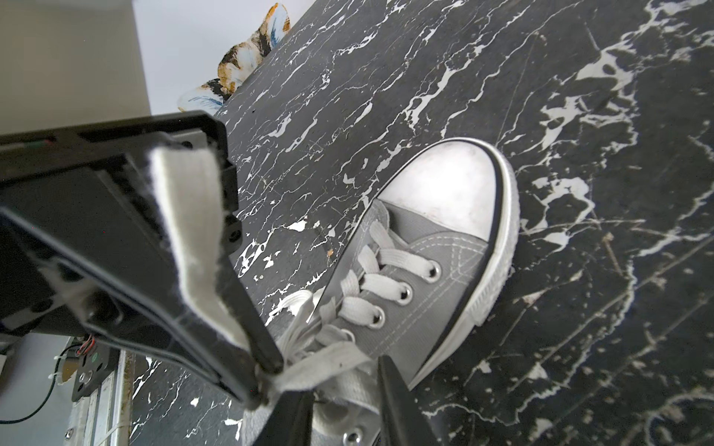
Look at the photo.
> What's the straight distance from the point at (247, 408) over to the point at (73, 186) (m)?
My estimate is 0.078 m.
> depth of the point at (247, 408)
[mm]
It's 73 mm away.
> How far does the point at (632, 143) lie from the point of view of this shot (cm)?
That's 13.5 cm.
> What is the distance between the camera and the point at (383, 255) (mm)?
148 mm or so.
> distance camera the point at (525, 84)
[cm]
Around 18.0 cm.
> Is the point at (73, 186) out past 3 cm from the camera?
yes
